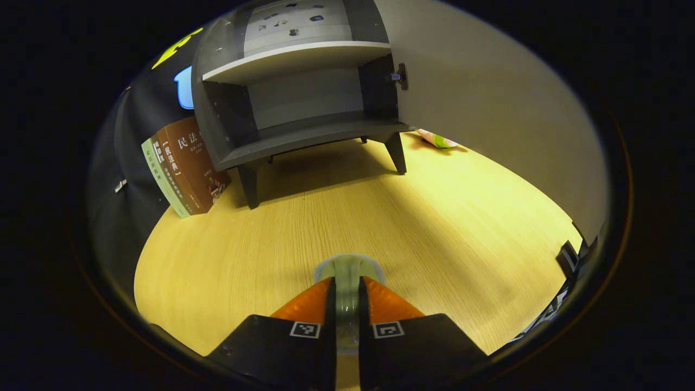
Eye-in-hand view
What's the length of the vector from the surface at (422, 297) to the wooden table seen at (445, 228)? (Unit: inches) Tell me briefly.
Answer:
Straight-line distance, the surface at (422, 297) to the wooden table seen at (445, 228): 4.8 inches.
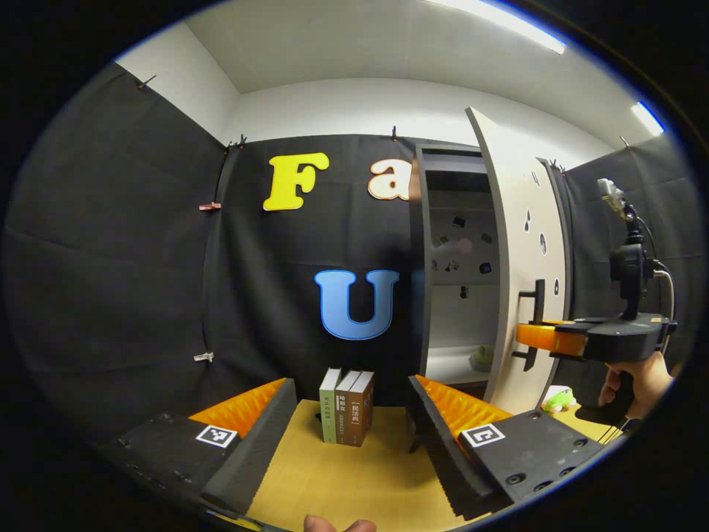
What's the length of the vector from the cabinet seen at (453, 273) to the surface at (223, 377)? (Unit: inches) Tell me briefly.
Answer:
Straight-line distance, the cabinet seen at (453, 273) to the surface at (223, 377): 42.2 inches.
